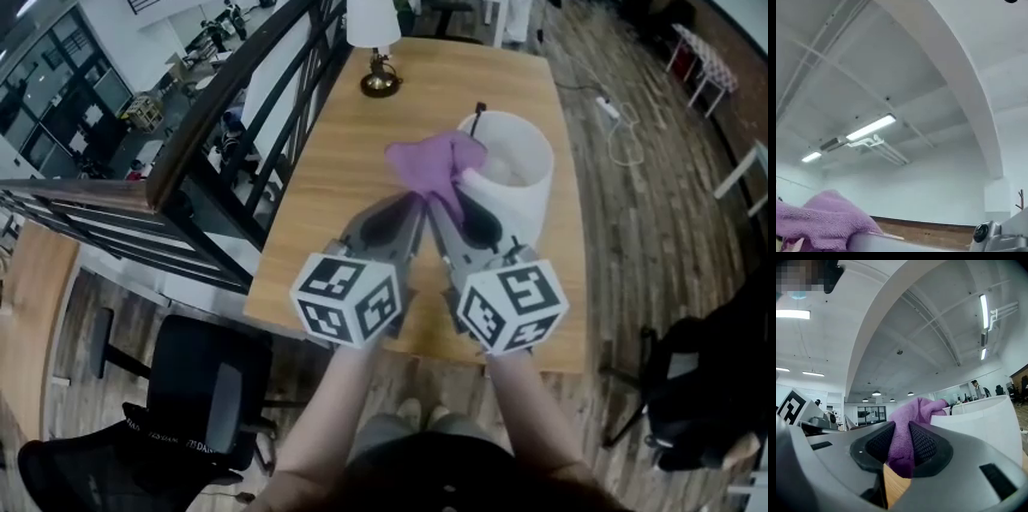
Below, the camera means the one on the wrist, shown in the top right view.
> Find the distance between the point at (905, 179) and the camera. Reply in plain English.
12.8 ft.
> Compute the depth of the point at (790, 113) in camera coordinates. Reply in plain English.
About 10.8 ft.
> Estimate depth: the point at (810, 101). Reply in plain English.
Estimated at 10.7 ft.
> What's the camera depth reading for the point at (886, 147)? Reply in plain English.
Depth: 11.7 ft.
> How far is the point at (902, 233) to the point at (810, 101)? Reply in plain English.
Around 12.3 ft.
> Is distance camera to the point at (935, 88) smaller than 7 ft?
nope
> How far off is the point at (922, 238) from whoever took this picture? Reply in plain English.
It's 9.6 ft away.
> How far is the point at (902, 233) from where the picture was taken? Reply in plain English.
10.4 ft, roughly.
